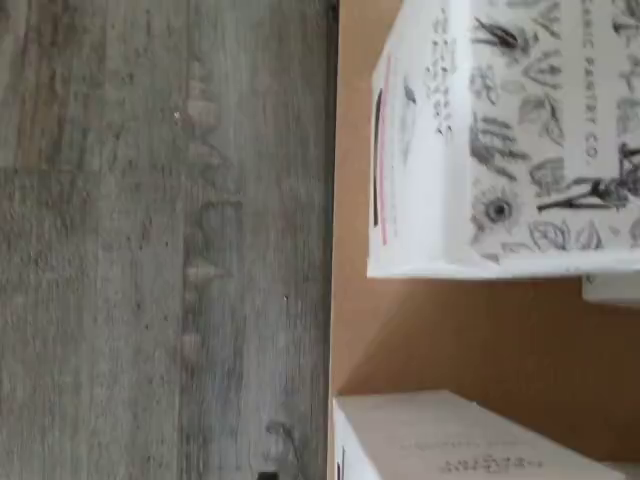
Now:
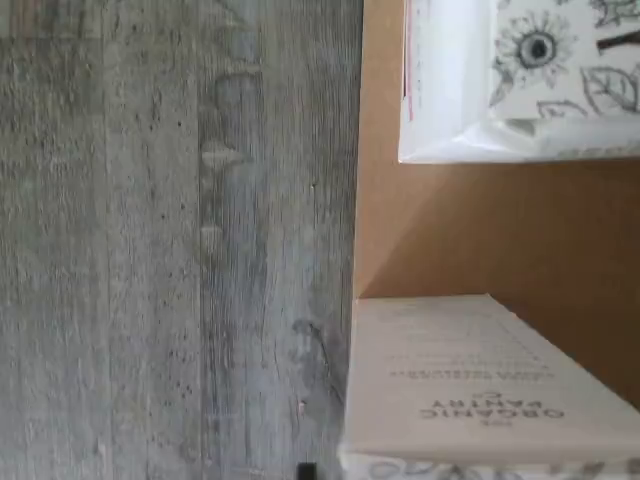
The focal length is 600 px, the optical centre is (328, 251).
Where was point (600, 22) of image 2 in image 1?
[538, 194]
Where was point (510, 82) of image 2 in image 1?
[482, 230]
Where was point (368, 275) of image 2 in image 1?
[343, 375]
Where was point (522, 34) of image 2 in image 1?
[489, 201]
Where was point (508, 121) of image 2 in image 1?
[482, 255]
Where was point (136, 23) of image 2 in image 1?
[132, 159]
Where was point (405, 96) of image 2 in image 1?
[377, 225]
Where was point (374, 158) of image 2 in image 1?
[346, 274]
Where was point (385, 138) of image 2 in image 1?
[355, 258]
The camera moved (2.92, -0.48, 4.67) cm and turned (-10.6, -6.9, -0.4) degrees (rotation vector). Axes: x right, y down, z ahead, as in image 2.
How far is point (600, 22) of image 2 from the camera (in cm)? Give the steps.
In image 1: (538, 194)
Lens distortion: small
With the camera's turn undone = (538, 194) rotated by (10.6, 6.9, 0.4) degrees = (634, 74)
Parallax in y = 74 − 22 = 52 px
Pixels from centre = 74 − 251 = -177 px
Depth = (focal length × move down − pixels from centre × move ahead) / parallax = (600 × (-0.48) − (-177) × 4.67) / 52 = (-288 − (-826.59)) / 52 = 538.59 / 52 = 10.4 cm
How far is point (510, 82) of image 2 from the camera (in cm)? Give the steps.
In image 1: (482, 230)
Lens distortion: small
With the camera's turn undone = (482, 230) rotated by (10.6, 6.9, 0.4) degrees = (568, 115)
Parallax in x = 568 − 510 = 58 px
Pixels from centre = 568 − 328 = 240 px
Depth = (focal length × move right − pixels from centre × move ahead) / parallax = (600 × 2.92 − 240 × 4.67) / 58 = (1752 − 1120.8) / 58 = 631.2 / 58 = 10.9 cm
